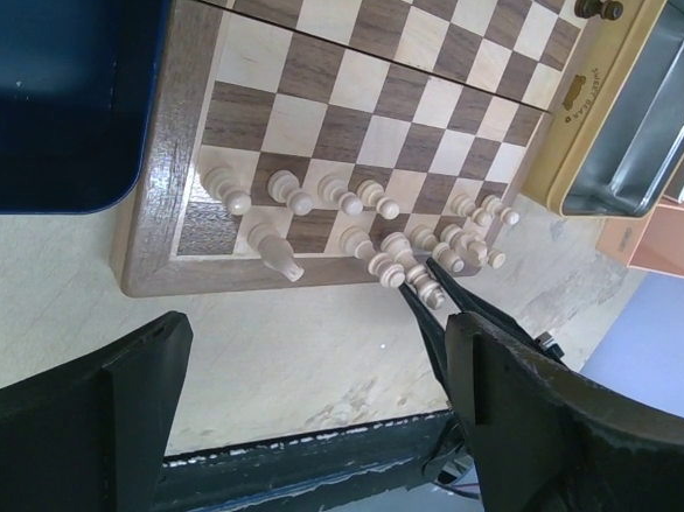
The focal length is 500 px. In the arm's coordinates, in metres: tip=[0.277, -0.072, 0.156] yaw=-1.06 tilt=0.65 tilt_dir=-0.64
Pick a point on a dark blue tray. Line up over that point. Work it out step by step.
Dark blue tray: pixel (7, 40)
Going straight down, the gripper lands at: (183, 174)
Gap right in the picture ≈ -0.050 m
Gap up in the picture ≈ 0.061 m
Picture right, in the arm's axes = (cos(yaw), sin(yaw)) = (cos(-1.06), sin(-1.06)) = (0.489, -0.872)
Picture up, in the arm's axes = (-sin(yaw), cos(yaw)) = (0.872, 0.489)
Move = gap right × picture right + gap up × picture up = -0.050 × (0.489, -0.872) + 0.061 × (0.872, 0.489) = (0.029, 0.073) m
Goal = tip + move = (0.277, -0.072) + (0.029, 0.073) = (0.306, 0.001) m
Length of the move = √(0.029² + 0.073²) = 0.079 m
Already lined up (within 0.02 m)? 0.079 ≥ 0.02, so no
